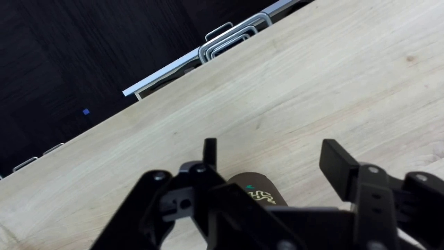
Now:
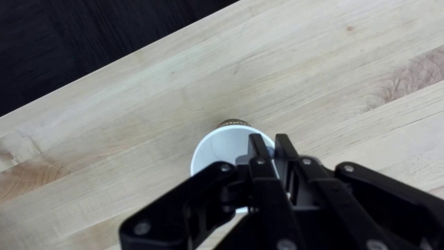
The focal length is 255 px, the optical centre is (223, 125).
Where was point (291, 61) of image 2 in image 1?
[331, 107]
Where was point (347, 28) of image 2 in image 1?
[406, 59]
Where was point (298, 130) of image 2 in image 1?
hidden
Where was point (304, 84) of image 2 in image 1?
[350, 135]
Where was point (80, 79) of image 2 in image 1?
[55, 150]
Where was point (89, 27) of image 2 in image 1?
[75, 40]
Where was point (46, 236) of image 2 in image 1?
out of view
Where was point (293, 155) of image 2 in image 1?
on the gripper
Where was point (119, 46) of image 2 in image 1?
[110, 58]
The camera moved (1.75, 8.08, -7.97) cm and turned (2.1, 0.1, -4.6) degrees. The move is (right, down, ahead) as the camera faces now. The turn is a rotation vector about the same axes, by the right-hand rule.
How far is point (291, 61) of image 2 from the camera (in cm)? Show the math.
Match in image 1: (331, 107)
Lens distortion: small
With the camera's turn undone = (331, 107) rotated by (-2.1, -0.1, 4.6) degrees = (331, 125)
Shift in y = 125 - 61 = 64 px
Pixels from centre = 125 - 125 = 0 px
Depth = (focal length * move down - pixels from centre * move ahead) / shift = (255 * 8.08 - 0 * (-7.97)) / 64 = (2060.4 - 0) / 64 = 2060.4 / 64 = 32.2 cm
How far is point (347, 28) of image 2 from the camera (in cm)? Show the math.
Match in image 1: (406, 59)
Lens distortion: small
With the camera's turn undone = (406, 59) rotated by (-2.1, -0.1, 4.6) degrees = (408, 84)
Shift in x = 408 - 347 = 61 px
Pixels from centre = 408 - 223 = 185 px
Depth = (focal length * move right - pixels from centre * move ahead) / shift = (255 * 1.75 - 185 * (-7.97)) / 61 = (446.25 - (-1474.45)) / 61 = 1920.7 / 61 = 31.5 cm
